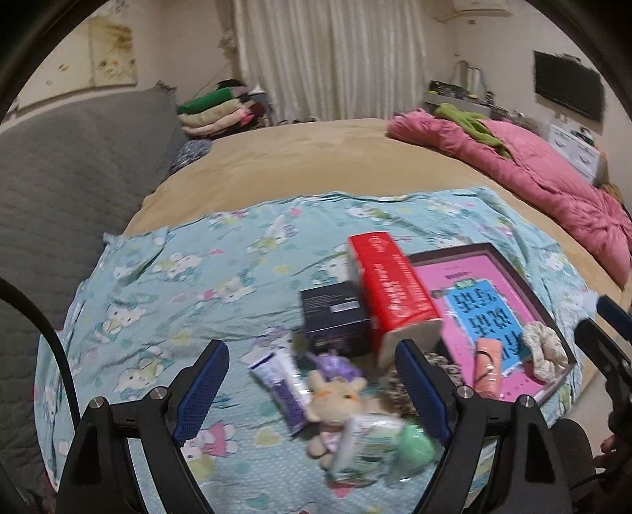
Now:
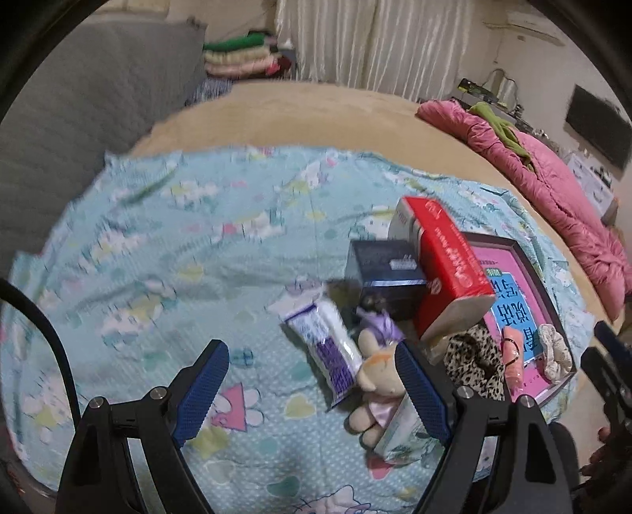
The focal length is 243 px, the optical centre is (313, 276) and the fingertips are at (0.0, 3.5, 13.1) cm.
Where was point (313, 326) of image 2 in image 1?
[271, 371]
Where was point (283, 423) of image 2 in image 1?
[255, 450]
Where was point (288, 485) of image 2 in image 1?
[261, 500]
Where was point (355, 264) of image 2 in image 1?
[303, 313]
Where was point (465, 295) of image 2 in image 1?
[400, 325]
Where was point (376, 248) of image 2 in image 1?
[321, 295]
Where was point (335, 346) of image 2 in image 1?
[287, 386]
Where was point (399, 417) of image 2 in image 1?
[343, 443]
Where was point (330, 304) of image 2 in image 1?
[286, 351]
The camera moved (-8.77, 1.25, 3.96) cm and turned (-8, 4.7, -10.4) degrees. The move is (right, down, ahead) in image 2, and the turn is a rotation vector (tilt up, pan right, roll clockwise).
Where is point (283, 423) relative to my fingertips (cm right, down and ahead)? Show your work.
Same point in image 1: (255, 450)
Lens distortion: too large to triangulate
Estimated depth ≈ 19.3 cm
Right of the camera ≈ -2.8 cm
Down from the camera ≈ 13.5 cm
Offset = (right, down, depth) − fingertips = (-2.8, 13.5, 19.3) − (0.0, 3.5, 13.1) = (-2.8, 10.0, 6.2) cm
Between the fingers? no
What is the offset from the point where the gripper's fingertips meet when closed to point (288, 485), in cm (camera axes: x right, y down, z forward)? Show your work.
Same point in image 1: (261, 500)
Lens distortion: too large to triangulate
Estimated depth ≈ 15.5 cm
Right of the camera ≈ -2.3 cm
Down from the camera ≈ 18.4 cm
Offset = (right, down, depth) − fingertips = (-2.3, 18.4, 15.5) − (0.0, 3.5, 13.1) = (-2.3, 14.9, 2.4) cm
Between the fingers? no
